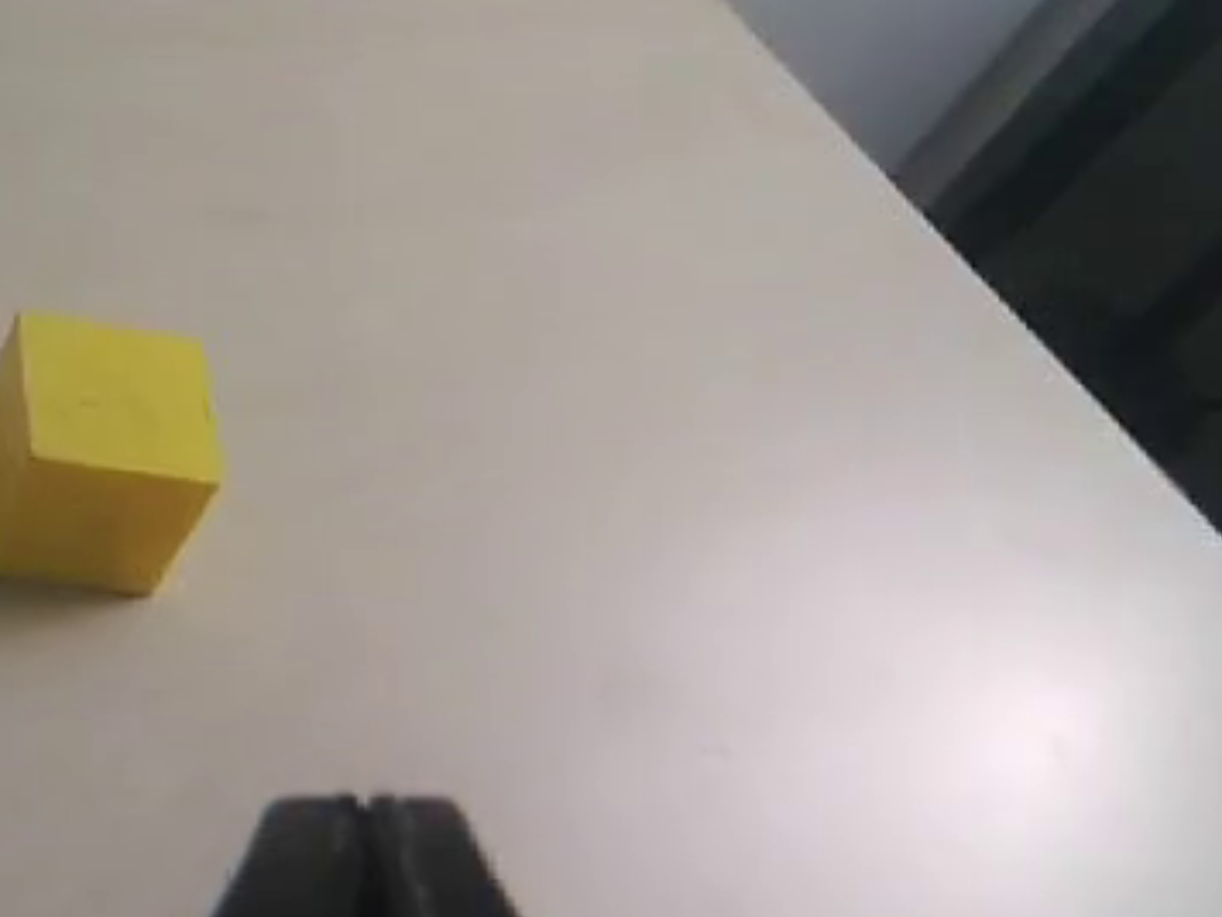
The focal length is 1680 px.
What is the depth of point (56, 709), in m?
0.51
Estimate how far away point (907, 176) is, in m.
1.53
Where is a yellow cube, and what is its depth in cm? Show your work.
Location: (97, 455)
Opposite edges: (76, 582), (112, 327)
Apparent size = sqrt((112 - 76)^2 + (582 - 327)^2) = 258 px
Actual size ≈ 8.1 cm
Distance = focal length * actual size / apparent size = 1680 * 8.1 / 258 = 52.7 cm
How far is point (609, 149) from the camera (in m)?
0.88
